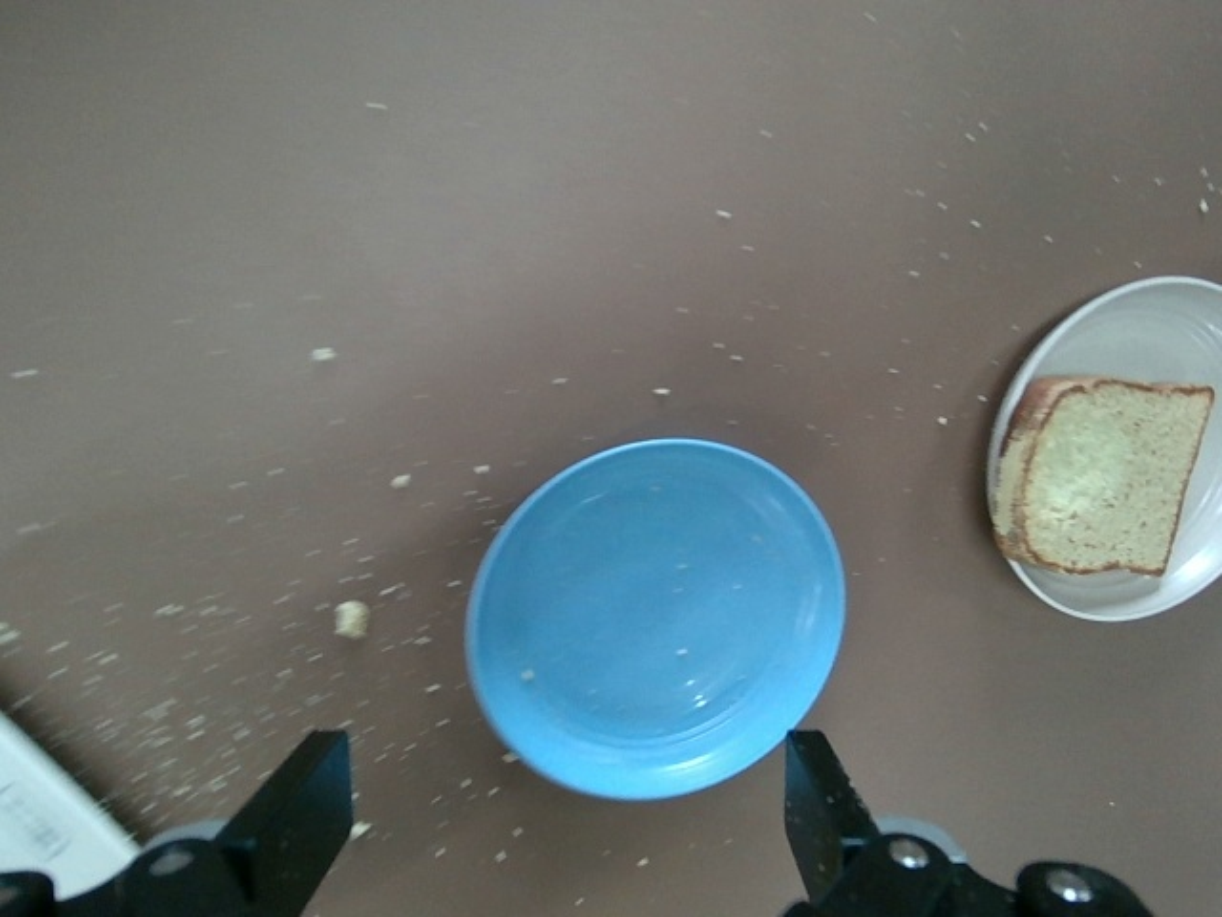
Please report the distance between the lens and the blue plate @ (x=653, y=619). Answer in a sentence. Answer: I'd estimate 39.7 centimetres.
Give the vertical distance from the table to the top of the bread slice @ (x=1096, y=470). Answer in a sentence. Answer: Its top is 4.6 centimetres up.
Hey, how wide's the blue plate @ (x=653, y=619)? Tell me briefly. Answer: 19.8 centimetres wide.
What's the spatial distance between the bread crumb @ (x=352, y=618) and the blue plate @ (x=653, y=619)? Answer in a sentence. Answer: I'd say 15.5 centimetres.
